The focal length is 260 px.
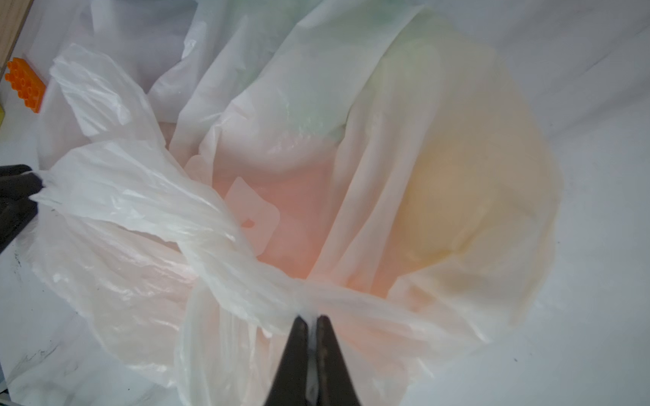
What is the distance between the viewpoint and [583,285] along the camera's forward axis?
0.165 meters

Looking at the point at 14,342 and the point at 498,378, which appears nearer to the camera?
the point at 498,378

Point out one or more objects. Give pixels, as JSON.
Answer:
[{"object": "knot", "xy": [226, 257]}]

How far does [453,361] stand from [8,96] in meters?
0.585

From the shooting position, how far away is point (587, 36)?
0.459 ft

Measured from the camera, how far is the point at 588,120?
0.483 feet

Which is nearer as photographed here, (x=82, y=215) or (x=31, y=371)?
(x=82, y=215)

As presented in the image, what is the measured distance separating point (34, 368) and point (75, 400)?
109 millimetres

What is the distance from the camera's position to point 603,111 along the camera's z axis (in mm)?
145

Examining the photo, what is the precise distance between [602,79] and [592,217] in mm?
71

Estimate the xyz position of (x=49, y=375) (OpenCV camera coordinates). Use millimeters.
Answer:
(-451, 264, 405)

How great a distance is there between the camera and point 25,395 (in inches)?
17.65

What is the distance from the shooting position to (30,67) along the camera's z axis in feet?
0.938

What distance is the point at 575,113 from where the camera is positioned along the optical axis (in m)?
0.148

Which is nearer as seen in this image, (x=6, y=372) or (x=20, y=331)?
(x=20, y=331)

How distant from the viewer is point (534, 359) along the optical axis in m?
0.182

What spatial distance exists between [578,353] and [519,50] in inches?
6.91

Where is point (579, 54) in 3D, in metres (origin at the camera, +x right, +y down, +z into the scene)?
(0.137, -0.076, 0.142)
